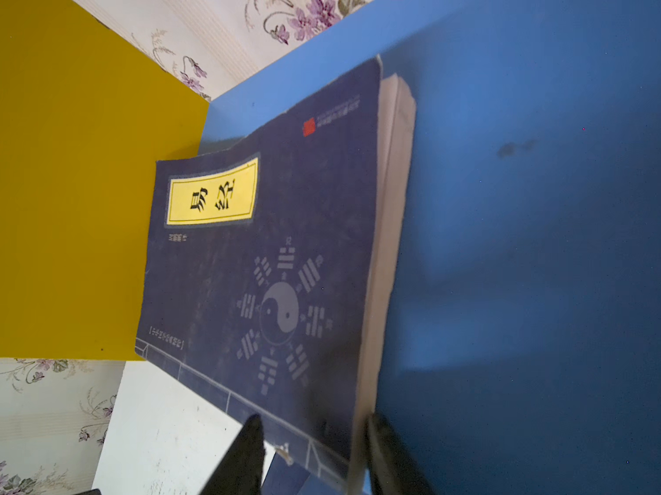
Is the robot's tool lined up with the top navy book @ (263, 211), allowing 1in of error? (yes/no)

no

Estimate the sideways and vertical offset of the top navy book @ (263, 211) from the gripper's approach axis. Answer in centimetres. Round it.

left: 2cm / up: 4cm

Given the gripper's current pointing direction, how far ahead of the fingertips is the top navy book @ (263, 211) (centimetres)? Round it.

about 7cm

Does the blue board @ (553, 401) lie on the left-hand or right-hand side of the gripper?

right

